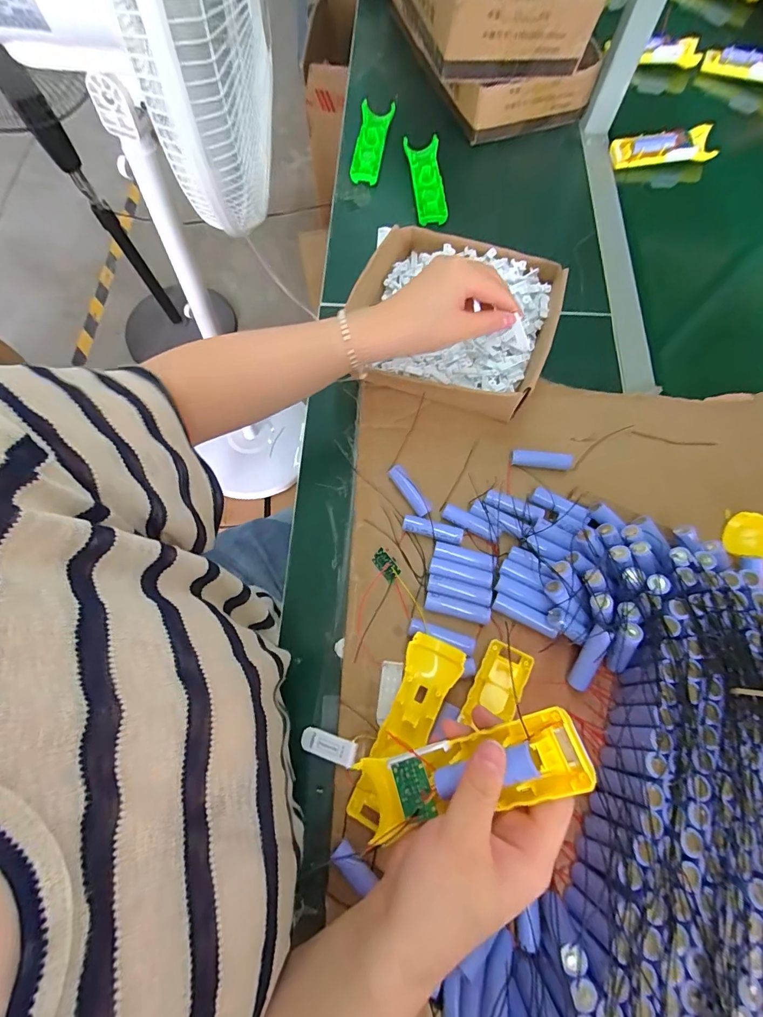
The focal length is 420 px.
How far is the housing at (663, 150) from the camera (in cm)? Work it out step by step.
Edge pixels: (612, 168), (717, 150)
Real size ≈ 17.2 cm
Size in the image = sqrt((717 - 612)^2 + (168 - 150)^2) = 107 px
Depth = focal length * real size / size in the image = 420 * 17.2 / 107 = 67.5 cm
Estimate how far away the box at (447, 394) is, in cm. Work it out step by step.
Edge pixels: (350, 292), (551, 349)
Real size ≈ 26.1 cm
Size in the image = sqrt((551 - 350)^2 + (349 - 292)^2) = 209 px
Depth = focal length * real size / size in the image = 420 * 26.1 / 209 = 52.4 cm
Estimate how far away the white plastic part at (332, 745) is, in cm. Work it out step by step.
Edge pixels: (301, 736), (357, 758)
Real size ≈ 5.7 cm
Size in the image = sqrt((357 - 301)^2 + (758 - 736)^2) = 60 px
Depth = focal length * real size / size in the image = 420 * 5.7 / 60 = 39.9 cm
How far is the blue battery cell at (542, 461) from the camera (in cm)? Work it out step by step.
Edge pixels: (510, 457), (574, 463)
Real size ≈ 7.5 cm
Size in the image = sqrt((574 - 510)^2 + (463 - 457)^2) = 64 px
Depth = focal length * real size / size in the image = 420 * 7.5 / 64 = 49.2 cm
